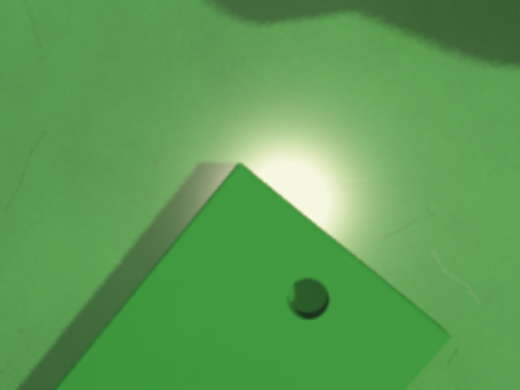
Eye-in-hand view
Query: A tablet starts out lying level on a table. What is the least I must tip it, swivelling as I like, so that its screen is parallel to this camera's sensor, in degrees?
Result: 3
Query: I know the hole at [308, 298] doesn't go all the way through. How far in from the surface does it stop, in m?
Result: 0.007
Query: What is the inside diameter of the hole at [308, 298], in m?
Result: 0.008
